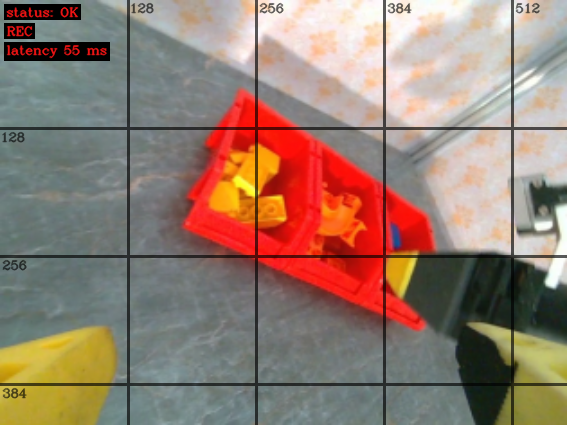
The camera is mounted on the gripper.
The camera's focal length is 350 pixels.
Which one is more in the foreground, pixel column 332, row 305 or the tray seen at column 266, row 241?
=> The tray seen at column 266, row 241
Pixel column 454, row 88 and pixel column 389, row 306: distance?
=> Approximately 53.8cm
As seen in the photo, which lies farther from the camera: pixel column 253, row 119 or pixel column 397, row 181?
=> Pixel column 397, row 181
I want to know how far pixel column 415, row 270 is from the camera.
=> Approximately 23.9cm
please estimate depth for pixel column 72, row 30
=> Approximately 40.6cm
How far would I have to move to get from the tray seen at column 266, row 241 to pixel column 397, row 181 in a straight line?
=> Approximately 48.0cm
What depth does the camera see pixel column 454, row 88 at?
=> Approximately 74.2cm
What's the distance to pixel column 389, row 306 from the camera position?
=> Approximately 45.5cm
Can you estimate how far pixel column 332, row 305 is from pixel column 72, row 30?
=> Approximately 45.8cm
